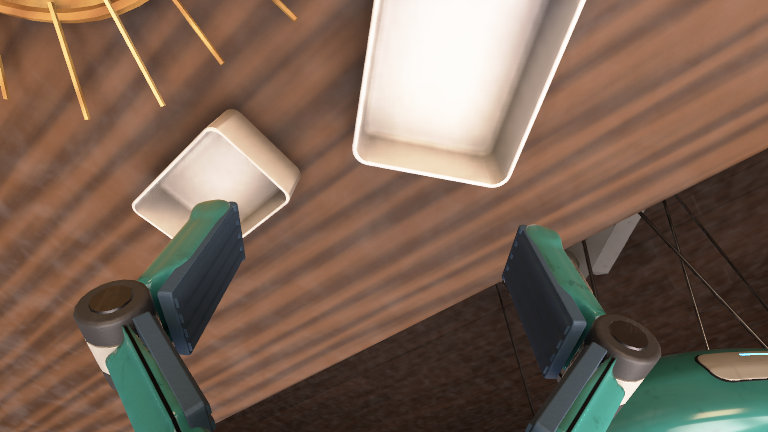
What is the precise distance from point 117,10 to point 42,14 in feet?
0.196

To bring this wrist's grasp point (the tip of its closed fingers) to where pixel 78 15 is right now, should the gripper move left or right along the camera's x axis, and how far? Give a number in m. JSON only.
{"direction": "left", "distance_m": 0.230}

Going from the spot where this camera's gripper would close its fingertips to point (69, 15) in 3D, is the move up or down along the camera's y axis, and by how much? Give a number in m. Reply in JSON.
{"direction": "up", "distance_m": 0.161}

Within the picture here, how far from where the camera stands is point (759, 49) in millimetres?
298

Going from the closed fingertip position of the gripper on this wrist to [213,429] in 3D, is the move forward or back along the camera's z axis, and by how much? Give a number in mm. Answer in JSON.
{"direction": "back", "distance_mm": 60}

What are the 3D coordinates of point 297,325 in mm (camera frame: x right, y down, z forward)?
(-117, 148, 508)

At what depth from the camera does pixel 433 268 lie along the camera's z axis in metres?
0.441

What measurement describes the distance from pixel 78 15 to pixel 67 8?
0.013 m

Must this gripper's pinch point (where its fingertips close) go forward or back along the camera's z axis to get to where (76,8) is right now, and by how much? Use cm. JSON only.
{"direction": "forward", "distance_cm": 15.0}

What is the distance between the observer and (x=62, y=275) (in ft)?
1.548

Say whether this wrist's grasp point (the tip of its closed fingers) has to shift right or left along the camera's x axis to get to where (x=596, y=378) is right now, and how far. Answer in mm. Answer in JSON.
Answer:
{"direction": "right", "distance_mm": 48}

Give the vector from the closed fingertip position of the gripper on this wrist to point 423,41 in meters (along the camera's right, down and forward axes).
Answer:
(0.034, -0.148, 0.165)

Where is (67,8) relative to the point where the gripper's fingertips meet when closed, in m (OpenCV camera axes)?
(-0.240, -0.168, 0.152)

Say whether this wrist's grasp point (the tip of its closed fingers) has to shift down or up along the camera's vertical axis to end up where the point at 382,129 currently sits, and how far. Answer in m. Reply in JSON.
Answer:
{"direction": "up", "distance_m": 0.088}

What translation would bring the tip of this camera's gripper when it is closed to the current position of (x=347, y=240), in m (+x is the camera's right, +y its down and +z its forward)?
(-0.039, 0.019, 0.287)

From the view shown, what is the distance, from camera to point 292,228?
416 mm

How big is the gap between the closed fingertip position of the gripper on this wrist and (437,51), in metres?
0.225

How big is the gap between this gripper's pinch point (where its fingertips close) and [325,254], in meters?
0.309

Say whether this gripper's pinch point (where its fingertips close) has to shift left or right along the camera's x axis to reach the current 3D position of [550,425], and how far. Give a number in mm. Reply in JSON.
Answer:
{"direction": "right", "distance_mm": 34}
